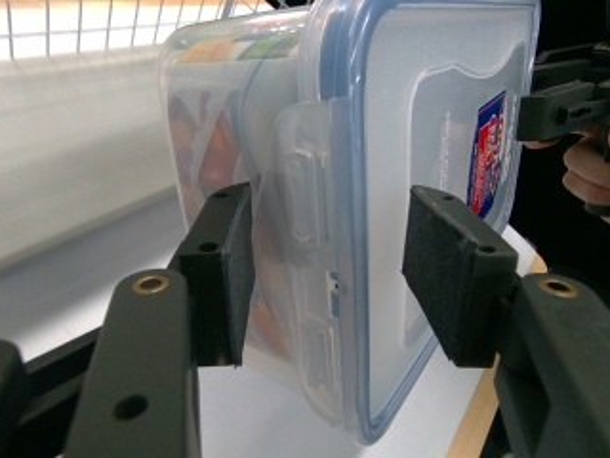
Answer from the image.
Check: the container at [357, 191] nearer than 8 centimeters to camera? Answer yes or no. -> no
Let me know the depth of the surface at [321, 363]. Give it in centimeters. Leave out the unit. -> 13.9
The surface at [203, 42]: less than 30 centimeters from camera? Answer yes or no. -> yes
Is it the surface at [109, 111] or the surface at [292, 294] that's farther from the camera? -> surface at [109, 111]
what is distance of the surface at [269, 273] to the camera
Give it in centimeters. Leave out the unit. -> 13.9
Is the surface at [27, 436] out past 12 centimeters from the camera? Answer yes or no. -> no
